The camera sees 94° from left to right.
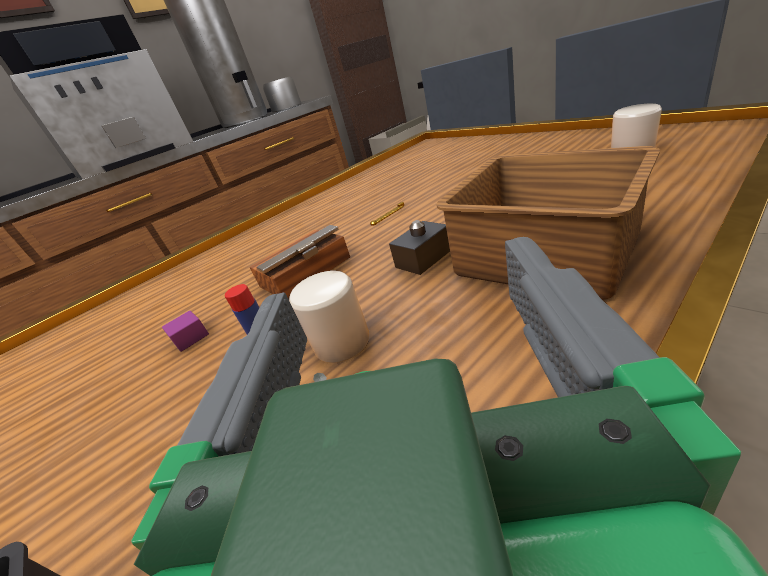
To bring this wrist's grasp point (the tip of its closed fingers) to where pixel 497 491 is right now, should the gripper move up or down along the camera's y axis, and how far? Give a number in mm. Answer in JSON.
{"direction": "down", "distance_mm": 30}

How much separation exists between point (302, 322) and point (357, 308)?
70 mm

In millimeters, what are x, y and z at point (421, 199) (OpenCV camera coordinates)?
(92, -218, 880)

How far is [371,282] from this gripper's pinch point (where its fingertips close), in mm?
453

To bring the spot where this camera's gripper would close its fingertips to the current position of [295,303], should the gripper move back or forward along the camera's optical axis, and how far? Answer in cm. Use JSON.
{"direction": "forward", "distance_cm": 26.6}

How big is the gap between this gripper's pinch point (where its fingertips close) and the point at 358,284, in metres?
0.460

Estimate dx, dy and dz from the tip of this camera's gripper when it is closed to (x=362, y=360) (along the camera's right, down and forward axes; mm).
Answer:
(-34, 90, 297)

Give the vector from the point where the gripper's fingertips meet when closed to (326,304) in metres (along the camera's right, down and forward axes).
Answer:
(-0.073, 0.017, 0.254)

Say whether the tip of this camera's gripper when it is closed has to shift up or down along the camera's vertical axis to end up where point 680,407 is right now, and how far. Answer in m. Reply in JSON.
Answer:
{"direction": "down", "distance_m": 0.021}

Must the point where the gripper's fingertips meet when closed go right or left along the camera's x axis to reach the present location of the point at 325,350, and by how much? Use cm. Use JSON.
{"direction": "left", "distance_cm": 8.0}

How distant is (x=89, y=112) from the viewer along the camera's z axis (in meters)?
2.041

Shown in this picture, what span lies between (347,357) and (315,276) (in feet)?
0.371

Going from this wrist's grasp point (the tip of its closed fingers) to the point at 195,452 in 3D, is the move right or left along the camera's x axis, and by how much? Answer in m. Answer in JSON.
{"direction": "left", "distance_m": 0.054}

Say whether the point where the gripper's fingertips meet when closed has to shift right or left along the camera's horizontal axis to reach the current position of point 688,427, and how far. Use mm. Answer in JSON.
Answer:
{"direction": "right", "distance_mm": 52}

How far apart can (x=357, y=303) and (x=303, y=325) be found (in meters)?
0.072

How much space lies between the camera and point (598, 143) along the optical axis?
895 millimetres

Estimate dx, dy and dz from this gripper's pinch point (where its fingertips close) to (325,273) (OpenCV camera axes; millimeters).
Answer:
(-83, -21, 310)

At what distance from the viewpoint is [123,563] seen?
0.316 meters

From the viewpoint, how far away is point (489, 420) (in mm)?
68

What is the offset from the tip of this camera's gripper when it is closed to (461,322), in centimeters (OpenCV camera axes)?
(9.5, 4.3, 31.0)
